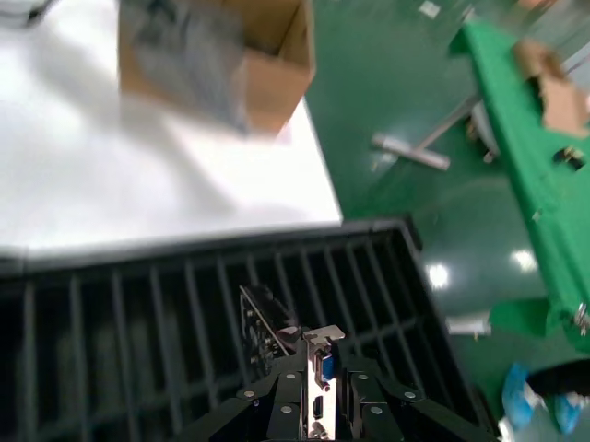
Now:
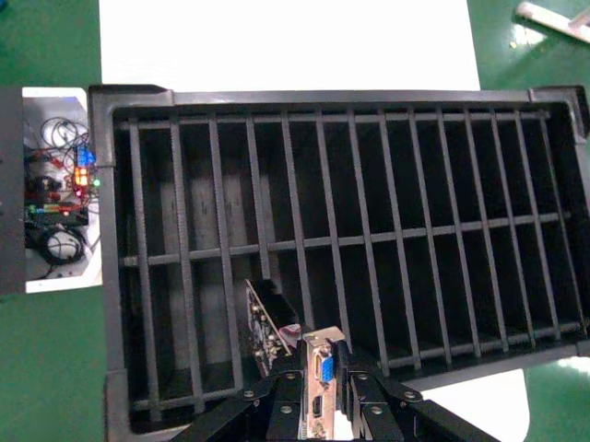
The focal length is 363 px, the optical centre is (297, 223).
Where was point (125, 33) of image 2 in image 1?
out of view
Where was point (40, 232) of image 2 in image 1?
out of view
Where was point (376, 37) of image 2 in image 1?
[245, 180]
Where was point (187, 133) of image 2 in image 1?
[47, 298]
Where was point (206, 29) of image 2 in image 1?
[79, 185]
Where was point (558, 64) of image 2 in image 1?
[410, 179]
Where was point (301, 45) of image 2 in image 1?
[175, 192]
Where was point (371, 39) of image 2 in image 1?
[240, 182]
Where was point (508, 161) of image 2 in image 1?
[366, 278]
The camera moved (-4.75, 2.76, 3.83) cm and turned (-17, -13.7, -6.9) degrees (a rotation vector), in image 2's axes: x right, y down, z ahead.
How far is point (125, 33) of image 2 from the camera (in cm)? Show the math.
Match in image 1: out of view, so can't triangulate
Estimated depth ≈ 49.9 cm
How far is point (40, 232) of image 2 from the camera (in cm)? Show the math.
Match in image 1: out of view, so can't triangulate
Estimated depth ≈ 97.5 cm
